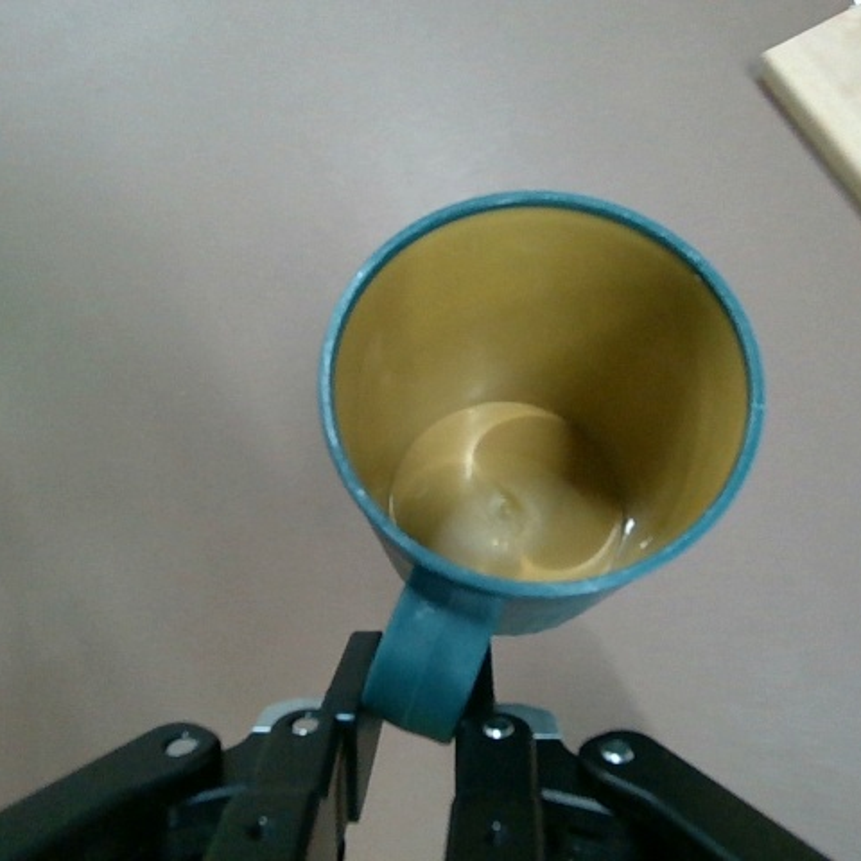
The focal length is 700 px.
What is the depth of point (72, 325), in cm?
39.9
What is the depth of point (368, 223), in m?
0.393
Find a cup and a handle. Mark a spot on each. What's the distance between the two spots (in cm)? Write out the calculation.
Cup: pixel (542, 390), depth ≈ 18.6 cm
Handle: pixel (443, 623), depth ≈ 12.2 cm
Difference across the image ≈ 5.1 cm
Depth difference = 18.6 - 12.2 = 6.4 cm
Total distance = sqrt(difference across the image^2 + depth difference^2) = sqrt(5.1^2 + 6.4^2) = 8.2 cm
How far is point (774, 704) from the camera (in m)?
0.304
